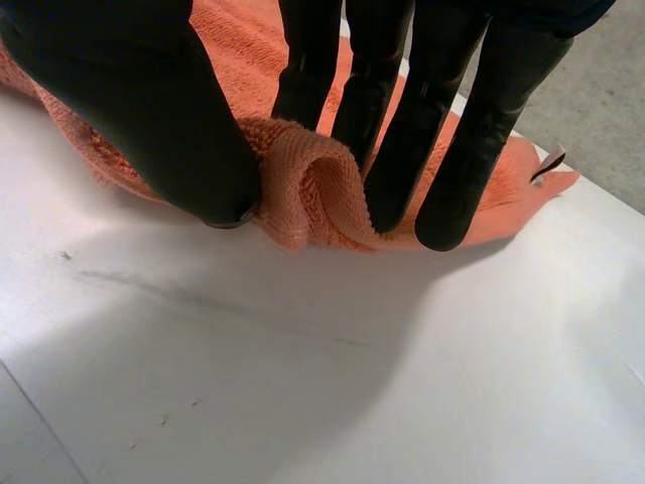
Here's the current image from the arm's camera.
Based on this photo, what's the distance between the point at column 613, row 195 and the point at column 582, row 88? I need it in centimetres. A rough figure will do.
It's about 13 centimetres.
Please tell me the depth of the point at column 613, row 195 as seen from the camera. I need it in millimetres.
It's about 463 millimetres away.
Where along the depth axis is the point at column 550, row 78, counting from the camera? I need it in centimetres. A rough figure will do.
Roughly 46 centimetres from the viewpoint.
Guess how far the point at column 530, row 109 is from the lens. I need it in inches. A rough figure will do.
Around 19 inches.
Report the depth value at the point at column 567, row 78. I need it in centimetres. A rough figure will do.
Estimated at 45 centimetres.
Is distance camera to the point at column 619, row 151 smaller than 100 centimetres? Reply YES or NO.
YES
